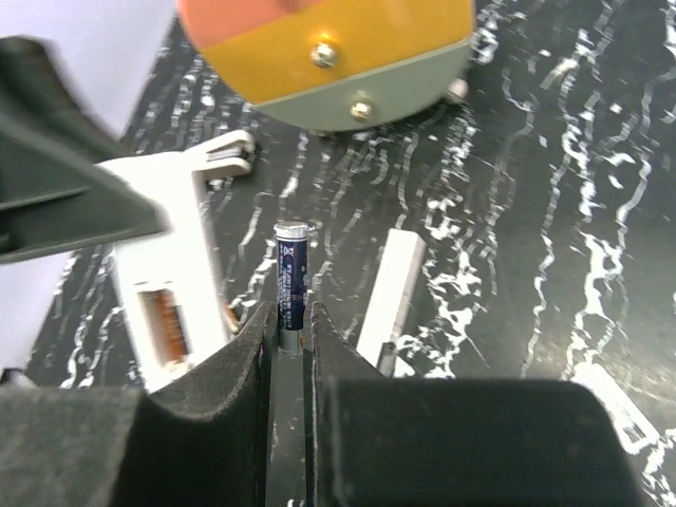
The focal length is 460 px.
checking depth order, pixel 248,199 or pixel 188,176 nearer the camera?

pixel 188,176

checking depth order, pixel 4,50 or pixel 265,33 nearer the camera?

pixel 4,50

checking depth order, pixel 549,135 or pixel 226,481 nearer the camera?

pixel 226,481

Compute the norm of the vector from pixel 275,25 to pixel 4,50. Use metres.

0.209 metres

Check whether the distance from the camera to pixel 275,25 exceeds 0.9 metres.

no

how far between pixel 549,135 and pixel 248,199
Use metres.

0.333 metres

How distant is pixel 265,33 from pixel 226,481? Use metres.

0.380 metres

